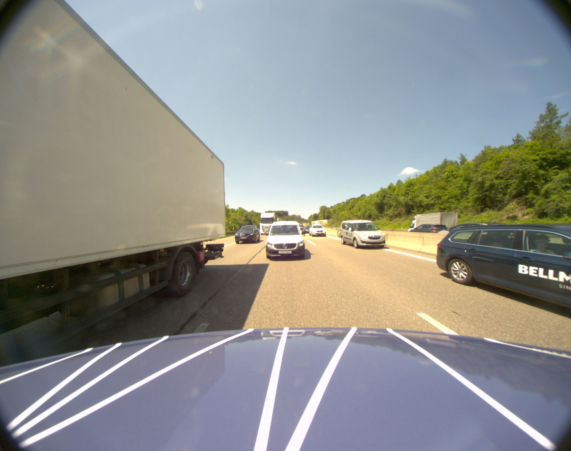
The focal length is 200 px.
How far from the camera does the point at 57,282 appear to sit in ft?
6.57

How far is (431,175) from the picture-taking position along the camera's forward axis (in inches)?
2142

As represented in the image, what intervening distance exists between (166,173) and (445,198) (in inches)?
2166

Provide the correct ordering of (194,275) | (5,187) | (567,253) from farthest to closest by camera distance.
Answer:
(194,275), (567,253), (5,187)

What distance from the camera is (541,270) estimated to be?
130 inches

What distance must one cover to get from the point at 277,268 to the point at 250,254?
4420 millimetres

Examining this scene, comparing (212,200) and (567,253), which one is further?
(212,200)

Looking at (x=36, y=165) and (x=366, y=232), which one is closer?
(x=36, y=165)

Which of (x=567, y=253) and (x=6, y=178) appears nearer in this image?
(x=6, y=178)

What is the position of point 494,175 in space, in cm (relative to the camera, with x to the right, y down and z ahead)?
(3683, -921, 3554)

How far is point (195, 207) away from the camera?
514 cm

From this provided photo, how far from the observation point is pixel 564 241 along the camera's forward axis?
127 inches

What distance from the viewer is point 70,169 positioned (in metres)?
2.15

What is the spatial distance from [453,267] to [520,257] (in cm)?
133

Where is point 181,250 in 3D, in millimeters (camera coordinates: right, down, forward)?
(-2337, 506, 4452)

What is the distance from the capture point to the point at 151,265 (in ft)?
11.6

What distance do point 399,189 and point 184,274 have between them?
3079 inches

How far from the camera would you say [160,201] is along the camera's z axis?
3.71 meters

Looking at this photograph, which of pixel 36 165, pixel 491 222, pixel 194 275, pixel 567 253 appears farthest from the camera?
pixel 491 222

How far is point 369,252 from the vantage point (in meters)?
11.4

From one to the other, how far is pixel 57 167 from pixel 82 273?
1.13 m

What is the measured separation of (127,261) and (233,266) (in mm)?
5784

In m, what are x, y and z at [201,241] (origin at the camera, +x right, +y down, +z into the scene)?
(-2.30, 0.36, 5.40)
